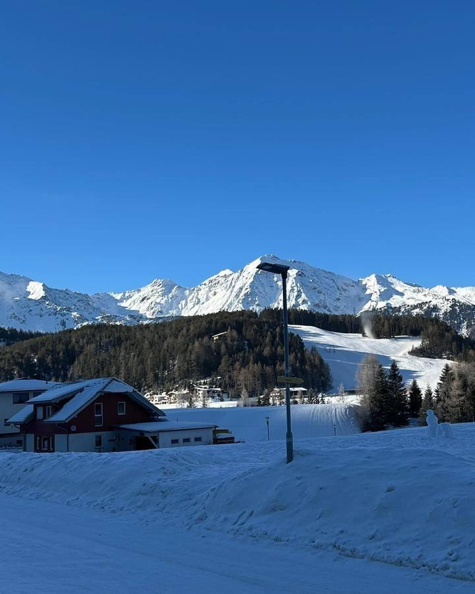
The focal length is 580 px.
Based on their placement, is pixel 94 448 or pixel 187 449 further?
pixel 94 448

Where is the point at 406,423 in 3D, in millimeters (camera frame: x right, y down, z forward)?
(22498, 16802, 77375)

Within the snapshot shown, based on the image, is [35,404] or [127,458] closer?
[127,458]

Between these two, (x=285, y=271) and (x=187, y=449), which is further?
(x=187, y=449)

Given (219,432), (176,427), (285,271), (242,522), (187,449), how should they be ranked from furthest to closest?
1. (219,432)
2. (176,427)
3. (187,449)
4. (285,271)
5. (242,522)

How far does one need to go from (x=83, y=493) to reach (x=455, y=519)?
12.6 meters

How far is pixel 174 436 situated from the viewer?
48500 mm

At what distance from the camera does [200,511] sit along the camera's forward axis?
1515 cm

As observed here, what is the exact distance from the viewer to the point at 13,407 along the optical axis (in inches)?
2511

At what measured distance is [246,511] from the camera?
14.3 metres

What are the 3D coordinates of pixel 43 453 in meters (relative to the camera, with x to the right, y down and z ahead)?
(-8.82, 7.12, 26.44)

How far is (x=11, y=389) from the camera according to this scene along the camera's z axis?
2488 inches

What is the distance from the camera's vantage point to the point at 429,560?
1049 centimetres

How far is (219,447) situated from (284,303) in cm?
1544

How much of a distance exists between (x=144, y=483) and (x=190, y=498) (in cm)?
233

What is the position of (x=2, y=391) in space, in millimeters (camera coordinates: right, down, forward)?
(-25382, 10220, 63000)

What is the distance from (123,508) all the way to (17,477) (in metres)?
8.40

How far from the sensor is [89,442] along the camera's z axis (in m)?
49.8

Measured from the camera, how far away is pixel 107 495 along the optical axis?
1861cm

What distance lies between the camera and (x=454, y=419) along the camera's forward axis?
7119 cm

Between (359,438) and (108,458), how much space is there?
597 inches

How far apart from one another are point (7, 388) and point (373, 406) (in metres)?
45.4

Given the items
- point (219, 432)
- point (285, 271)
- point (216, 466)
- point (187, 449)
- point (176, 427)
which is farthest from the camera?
point (219, 432)
